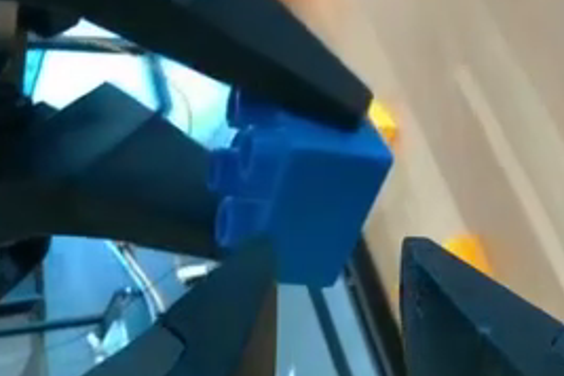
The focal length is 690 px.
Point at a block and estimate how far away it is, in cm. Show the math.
Location: (301, 193)
Opposite edges: (285, 282), (308, 121)
Span in the image = √((308 − 285)² + (282 − 121)²) = 163 px
True span ≈ 3.2 cm
Distance from the camera = focal length × true span / span in the image = 690 × 3.2 / 163 = 13.5 cm
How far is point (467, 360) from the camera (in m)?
0.08
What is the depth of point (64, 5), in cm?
12.6
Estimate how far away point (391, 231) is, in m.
0.53
